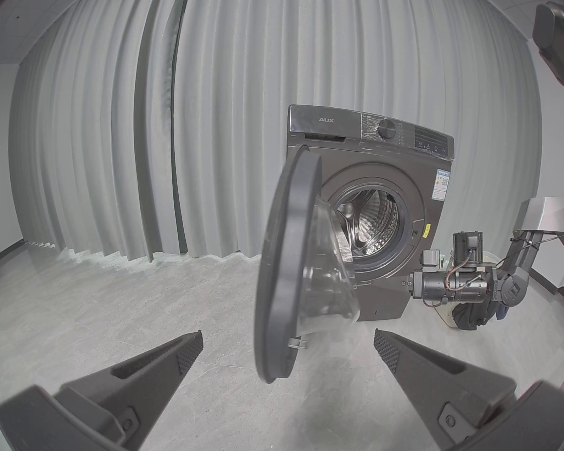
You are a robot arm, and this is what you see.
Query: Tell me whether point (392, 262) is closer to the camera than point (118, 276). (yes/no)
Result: yes
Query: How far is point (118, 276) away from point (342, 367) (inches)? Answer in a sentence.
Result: As the crow flies, point (118, 276) to point (342, 367) is 56.4 inches.
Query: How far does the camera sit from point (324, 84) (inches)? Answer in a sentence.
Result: The distance between the lens and point (324, 84) is 35.0 inches.
